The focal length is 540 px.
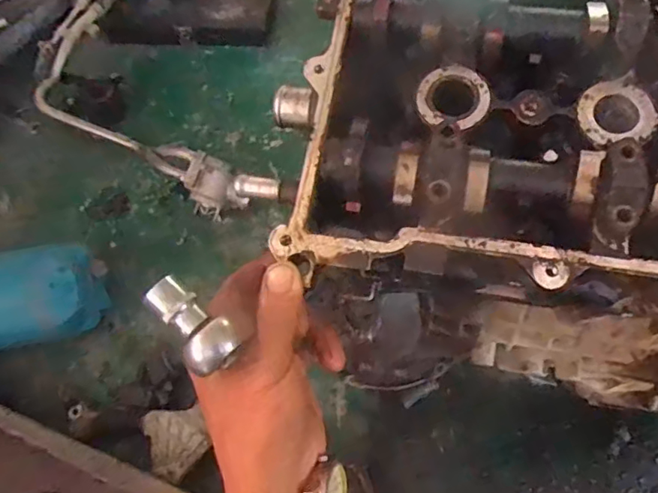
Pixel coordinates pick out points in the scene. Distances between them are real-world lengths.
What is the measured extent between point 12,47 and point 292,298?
3.168ft

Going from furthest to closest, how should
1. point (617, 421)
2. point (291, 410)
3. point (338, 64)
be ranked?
point (617, 421)
point (338, 64)
point (291, 410)

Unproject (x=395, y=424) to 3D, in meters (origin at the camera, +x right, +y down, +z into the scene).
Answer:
(0.088, 0.234, 0.708)

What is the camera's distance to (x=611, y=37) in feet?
0.885

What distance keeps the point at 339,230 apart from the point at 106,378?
24.40 inches

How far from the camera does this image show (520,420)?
70.1 centimetres

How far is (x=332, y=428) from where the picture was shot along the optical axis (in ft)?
2.340

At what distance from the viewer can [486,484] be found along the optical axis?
0.678 m

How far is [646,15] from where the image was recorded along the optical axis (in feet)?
0.880

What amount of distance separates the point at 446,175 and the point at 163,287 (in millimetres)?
149

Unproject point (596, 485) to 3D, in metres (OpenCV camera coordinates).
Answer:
(0.336, 0.301, 0.662)

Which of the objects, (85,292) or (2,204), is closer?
(85,292)

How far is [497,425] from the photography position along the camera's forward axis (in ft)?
2.301

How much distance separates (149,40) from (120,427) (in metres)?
0.692

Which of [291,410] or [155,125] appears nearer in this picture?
[291,410]

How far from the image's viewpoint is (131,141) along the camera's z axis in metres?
0.921

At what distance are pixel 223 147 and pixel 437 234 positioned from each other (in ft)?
2.361

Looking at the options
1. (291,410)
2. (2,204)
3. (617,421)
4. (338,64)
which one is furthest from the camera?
(2,204)

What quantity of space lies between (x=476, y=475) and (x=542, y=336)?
0.264 m

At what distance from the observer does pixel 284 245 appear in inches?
11.50

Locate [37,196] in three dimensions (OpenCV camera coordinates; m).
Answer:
(-0.512, -0.088, 0.981)

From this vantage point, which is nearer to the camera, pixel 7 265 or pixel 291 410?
pixel 291 410

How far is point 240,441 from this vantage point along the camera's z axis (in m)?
0.270
